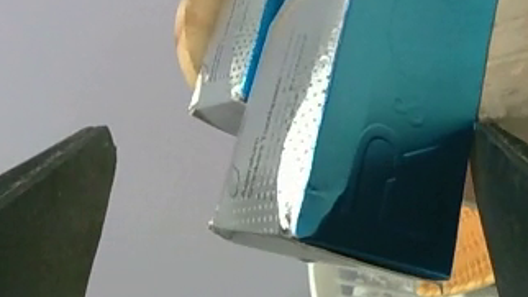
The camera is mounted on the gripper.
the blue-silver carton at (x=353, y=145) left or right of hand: Right
